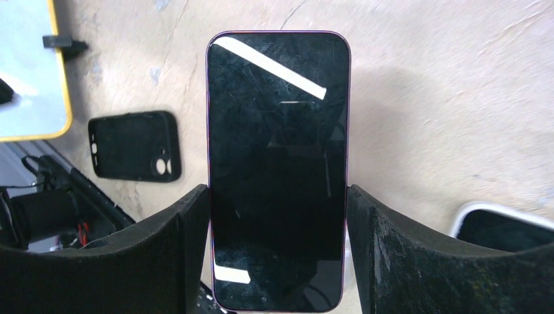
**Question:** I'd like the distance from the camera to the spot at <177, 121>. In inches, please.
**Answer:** 11.4

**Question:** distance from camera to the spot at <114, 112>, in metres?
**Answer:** 0.339

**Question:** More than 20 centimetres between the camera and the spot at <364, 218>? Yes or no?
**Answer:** No

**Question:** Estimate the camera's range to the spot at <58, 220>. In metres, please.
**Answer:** 0.358

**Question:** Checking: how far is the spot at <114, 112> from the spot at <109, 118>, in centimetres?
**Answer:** 1.2

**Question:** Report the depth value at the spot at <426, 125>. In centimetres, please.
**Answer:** 18.1

